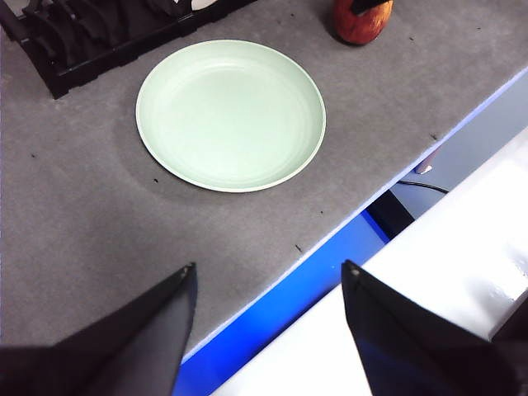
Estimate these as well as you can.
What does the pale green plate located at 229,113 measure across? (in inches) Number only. 8
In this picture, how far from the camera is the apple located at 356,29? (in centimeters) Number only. 46
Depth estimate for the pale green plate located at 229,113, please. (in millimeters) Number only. 420
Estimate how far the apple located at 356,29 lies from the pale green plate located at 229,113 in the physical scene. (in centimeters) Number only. 19
